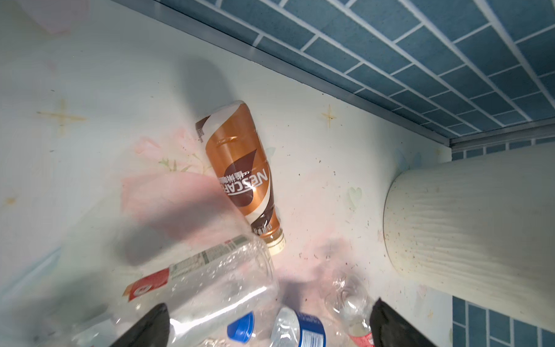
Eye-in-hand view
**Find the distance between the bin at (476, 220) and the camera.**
29.0 cm.

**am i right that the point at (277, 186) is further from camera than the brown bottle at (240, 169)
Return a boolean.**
True

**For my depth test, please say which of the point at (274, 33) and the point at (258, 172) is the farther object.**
The point at (274, 33).

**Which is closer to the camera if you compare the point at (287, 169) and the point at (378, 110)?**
The point at (287, 169).

